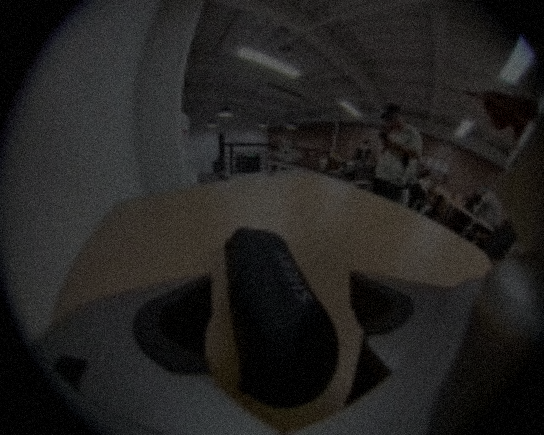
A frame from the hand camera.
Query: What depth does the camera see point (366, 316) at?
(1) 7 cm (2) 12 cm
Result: (1) 7 cm
